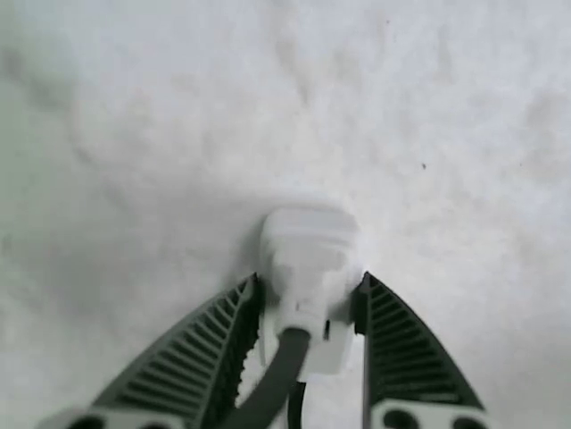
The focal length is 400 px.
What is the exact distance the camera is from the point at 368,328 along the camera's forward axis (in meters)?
0.102

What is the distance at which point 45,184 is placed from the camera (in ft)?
0.405

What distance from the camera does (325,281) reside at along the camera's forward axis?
0.107 m

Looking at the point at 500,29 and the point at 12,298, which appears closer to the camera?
the point at 500,29

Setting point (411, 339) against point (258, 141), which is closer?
point (411, 339)

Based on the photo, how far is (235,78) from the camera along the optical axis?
0.114 metres

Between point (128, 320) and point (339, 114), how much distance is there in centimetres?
9.7

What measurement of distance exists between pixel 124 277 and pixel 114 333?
22mm

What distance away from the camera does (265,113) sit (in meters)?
0.116

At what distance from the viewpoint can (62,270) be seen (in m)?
0.133

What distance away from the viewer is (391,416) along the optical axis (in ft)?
0.246

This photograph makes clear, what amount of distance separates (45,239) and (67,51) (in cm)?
5.8

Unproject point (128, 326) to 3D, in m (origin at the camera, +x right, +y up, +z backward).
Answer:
(-0.054, -0.038, -0.139)

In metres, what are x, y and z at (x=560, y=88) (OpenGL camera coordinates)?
(0.077, 0.036, -0.113)

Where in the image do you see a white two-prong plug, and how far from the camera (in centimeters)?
[308, 255], 10.9 centimeters

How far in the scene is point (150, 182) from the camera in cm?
12.3

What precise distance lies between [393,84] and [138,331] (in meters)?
0.115
